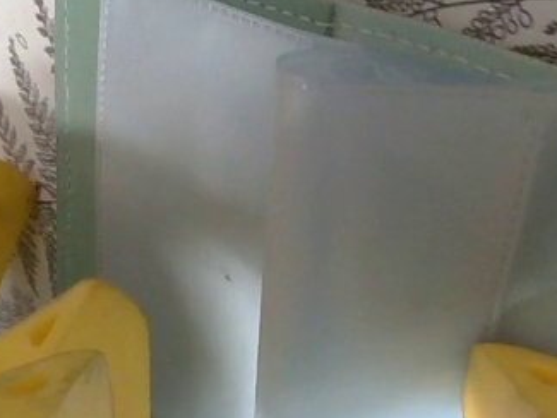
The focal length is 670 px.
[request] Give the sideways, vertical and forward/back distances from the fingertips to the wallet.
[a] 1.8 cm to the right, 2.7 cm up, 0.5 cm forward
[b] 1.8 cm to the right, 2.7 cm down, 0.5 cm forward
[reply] [a]
